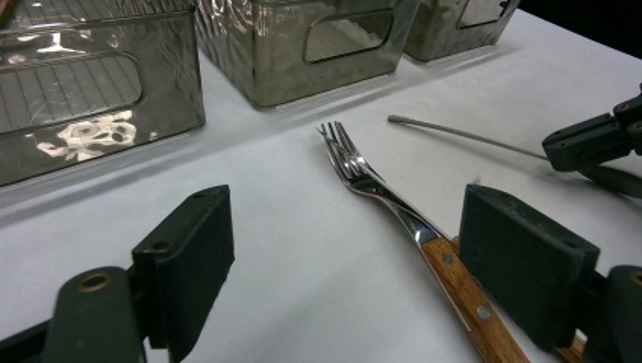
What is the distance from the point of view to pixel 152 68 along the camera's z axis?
0.170 meters

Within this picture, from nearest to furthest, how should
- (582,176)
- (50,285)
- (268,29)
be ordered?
(50,285) < (268,29) < (582,176)

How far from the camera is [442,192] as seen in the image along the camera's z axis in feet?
0.694

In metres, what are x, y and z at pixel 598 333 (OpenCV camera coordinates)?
(0.051, 0.028, 0.061)

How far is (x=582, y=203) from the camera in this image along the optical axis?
0.225 metres

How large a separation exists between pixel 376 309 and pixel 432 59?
0.892ft

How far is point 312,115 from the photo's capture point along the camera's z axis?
0.810 feet

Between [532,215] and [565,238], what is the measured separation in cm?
1.0

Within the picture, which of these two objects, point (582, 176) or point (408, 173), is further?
point (582, 176)

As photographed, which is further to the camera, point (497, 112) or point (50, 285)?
point (497, 112)

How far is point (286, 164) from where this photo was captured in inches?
8.23

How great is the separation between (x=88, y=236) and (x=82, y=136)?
0.177 ft

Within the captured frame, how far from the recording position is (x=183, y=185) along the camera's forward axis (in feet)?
0.610

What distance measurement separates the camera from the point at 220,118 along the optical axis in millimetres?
230

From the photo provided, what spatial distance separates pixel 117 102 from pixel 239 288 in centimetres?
15.7

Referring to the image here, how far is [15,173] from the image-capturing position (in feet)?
0.535

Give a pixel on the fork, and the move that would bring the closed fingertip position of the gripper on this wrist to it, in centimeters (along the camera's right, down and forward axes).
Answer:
(356,167), offset (1.3, -1.7, 9.5)

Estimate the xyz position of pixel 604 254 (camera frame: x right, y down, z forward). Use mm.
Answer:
(171, 44, 196)
